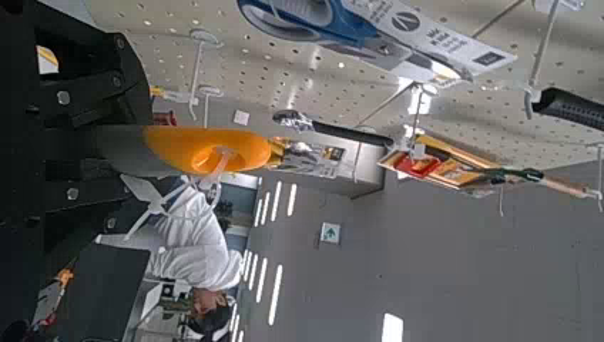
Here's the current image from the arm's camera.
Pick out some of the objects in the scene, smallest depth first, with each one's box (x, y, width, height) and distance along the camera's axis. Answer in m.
blue scissors: [238, 0, 234, 81]; 0.190 m
metal pegboard hook: [524, 0, 36, 120]; 0.233 m
black handled tool: [533, 88, 71, 43]; 0.245 m
black handled tool: [274, 110, 121, 37]; 0.341 m
metal pegboard hook: [407, 84, 30, 70]; 0.407 m
white pegboard: [85, 0, 519, 168]; 0.419 m
metal pegboard hook: [198, 84, 26, 44]; 0.512 m

